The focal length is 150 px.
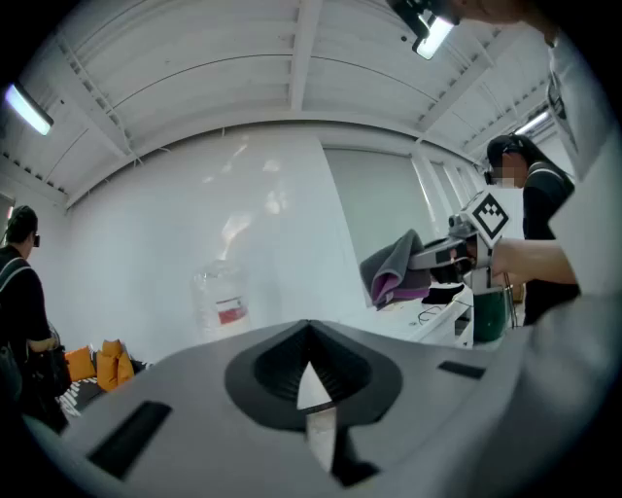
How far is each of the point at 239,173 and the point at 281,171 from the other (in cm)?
37.0

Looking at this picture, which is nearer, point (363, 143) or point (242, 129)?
point (242, 129)

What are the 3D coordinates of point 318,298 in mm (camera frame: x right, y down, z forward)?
(53, 357, 1037)

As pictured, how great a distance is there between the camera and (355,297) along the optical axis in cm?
108.2

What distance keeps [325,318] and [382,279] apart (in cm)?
90.4

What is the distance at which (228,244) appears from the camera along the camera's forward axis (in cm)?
100.9

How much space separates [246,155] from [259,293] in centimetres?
123.6

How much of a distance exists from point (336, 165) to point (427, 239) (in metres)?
1.369

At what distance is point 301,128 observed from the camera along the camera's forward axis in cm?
133.6

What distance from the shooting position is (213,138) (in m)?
1.158

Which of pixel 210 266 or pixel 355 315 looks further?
pixel 355 315

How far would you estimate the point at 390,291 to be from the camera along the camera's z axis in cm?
24.2

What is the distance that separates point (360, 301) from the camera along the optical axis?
1.081 m

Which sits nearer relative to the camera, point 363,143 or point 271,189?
point 271,189

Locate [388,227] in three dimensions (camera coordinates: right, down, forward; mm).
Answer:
(799, -230, 1406)

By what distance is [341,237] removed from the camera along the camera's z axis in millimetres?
1157

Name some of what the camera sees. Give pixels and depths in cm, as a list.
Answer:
- bottle [221,302]: 56.2 cm
- cloth [395,267]: 20.7 cm

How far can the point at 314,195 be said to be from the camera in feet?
3.909
